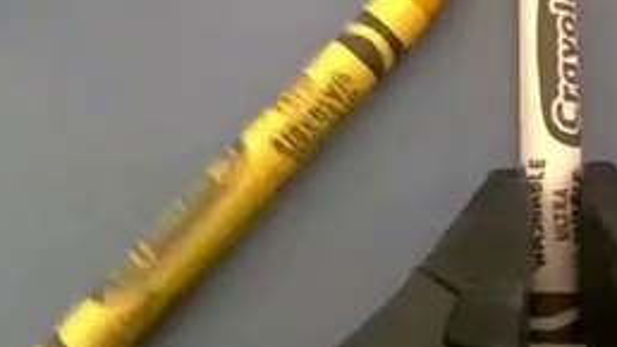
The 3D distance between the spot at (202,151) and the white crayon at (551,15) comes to 54 mm.
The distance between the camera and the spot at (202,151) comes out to 118 mm.
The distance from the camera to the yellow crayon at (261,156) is 109 mm.
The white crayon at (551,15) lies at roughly 101 mm from the camera.
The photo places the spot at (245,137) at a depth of 111 mm.
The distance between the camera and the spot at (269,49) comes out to 119 mm.
